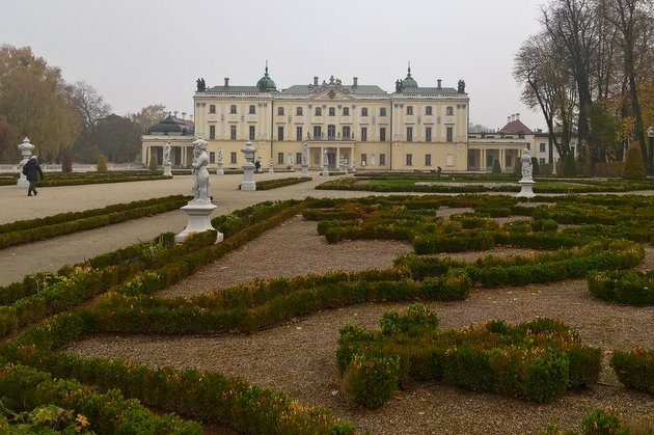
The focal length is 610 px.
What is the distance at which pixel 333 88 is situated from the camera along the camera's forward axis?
69250 mm

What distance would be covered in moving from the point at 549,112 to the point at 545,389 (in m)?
39.8

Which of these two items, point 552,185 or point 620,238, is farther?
point 552,185

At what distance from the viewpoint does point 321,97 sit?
69.1 metres

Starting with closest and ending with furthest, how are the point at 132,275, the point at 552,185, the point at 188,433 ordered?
the point at 188,433
the point at 132,275
the point at 552,185

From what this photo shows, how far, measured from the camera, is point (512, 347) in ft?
11.3

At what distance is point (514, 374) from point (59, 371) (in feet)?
8.20

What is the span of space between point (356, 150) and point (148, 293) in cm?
6426

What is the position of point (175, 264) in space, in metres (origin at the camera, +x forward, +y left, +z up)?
(6.38, 1.58, -0.49)

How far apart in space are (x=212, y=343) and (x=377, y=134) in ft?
218

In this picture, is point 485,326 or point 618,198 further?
point 618,198

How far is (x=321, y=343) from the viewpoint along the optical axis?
14.1 ft

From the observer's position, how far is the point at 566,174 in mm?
37375

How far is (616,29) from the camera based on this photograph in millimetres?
30281

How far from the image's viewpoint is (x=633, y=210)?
40.0 ft

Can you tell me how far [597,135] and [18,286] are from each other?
36142 millimetres

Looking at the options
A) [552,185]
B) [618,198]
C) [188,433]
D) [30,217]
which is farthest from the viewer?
[552,185]

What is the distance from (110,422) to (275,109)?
69.1m

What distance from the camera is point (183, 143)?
69.2 m

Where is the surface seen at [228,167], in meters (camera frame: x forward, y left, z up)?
(68.00, 10.95, 5.56)

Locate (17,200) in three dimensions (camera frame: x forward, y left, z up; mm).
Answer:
(15641, 7954, 426)

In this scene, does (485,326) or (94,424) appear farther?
(485,326)

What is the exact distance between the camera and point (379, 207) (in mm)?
12711
